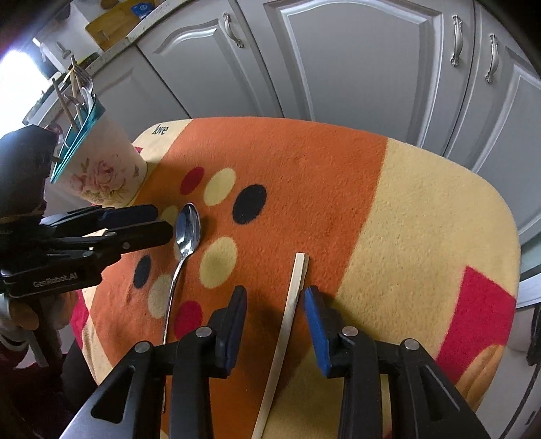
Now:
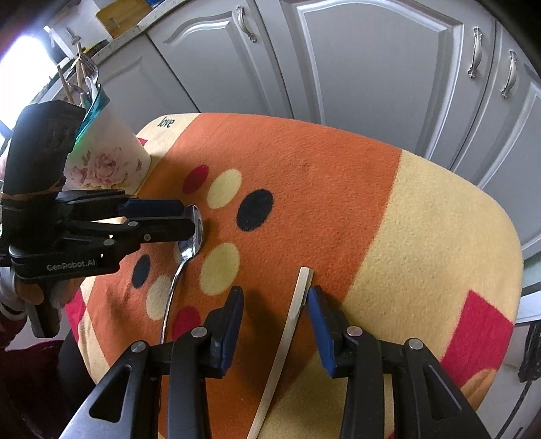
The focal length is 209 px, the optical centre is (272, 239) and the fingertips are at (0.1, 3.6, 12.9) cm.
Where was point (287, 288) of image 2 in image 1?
[285, 274]
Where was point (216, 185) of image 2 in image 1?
[212, 184]
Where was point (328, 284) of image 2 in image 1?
[324, 267]
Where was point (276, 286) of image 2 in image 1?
[274, 274]
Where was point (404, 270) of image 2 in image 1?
[398, 249]
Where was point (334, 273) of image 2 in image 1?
[329, 256]
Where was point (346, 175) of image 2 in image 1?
[336, 164]
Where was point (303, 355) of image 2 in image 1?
[302, 345]
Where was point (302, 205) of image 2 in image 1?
[295, 195]
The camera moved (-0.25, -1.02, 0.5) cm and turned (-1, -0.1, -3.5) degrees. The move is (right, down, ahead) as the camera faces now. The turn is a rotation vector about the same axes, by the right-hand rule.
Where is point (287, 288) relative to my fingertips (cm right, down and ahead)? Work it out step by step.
In image 1: (285, 274)
Lens distortion: small
Corrected for the turn = (285, 274) rotated by (1, 0.1, 3.5) degrees = (283, 271)
Parallax in y = 271 - 288 = -17 px
Pixels from centre = 271 - 239 = 32 px
Depth = (focal length * move down - pixels from centre * move ahead) / parallax = (209 * (-1.02) - 32 * 0.5) / (-17) = (-213.18 - 16) / (-17) = -229.18 / (-17) = 13.5 cm
Right of the camera = (x - centre x) * depth / focal length = (287 - 272) * 13.5 / 209 = 1.0 cm
Down from the camera = (y - centre y) * depth / focal length = (288 - 239) * 13.5 / 209 = 3.2 cm
From the fingertips = (right, down, depth) - fingertips = (1.0, 3.2, 13.5) - (0.1, 3.6, 12.9) = (0.9, -0.4, 0.6) cm
Is that point where the fingertips would close? maybe
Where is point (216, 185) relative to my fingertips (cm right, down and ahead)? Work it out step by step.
In image 1: (212, 184)
Lens distortion: small
Corrected for the turn = (212, 184) rotated by (1, 0.1, 3.5) degrees = (216, 177)
Parallax in y = 177 - 185 = -8 px, too small to triangulate
Depth: about 18.2 cm
Right of the camera: about -5.1 cm
Down from the camera: about -4.9 cm
From the fingertips = (right, down, depth) - fingertips = (-5.1, -4.9, 18.2) - (0.1, 3.6, 12.9) = (-5.2, -8.5, 5.3) cm
Is that point where the fingertips would close? no
